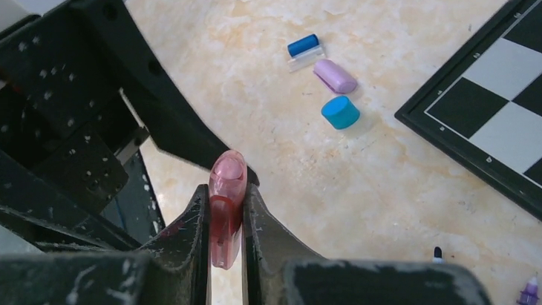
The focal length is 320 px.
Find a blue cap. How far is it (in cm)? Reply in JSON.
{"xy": [339, 111], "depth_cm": 27.4}
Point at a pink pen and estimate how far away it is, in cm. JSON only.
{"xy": [228, 174], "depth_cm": 10.6}
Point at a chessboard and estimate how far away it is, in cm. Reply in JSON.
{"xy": [480, 110], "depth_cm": 22.1}
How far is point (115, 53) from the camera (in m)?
0.149
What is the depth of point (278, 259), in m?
0.071
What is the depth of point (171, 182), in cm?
41.5
